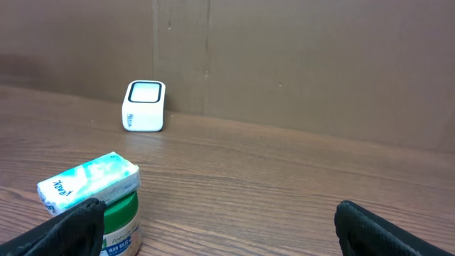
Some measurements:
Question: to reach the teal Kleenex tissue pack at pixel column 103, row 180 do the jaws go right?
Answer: No

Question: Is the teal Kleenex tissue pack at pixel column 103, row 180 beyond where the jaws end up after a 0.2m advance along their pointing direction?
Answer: No

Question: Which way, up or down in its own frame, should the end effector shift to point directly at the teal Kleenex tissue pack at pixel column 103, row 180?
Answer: Down

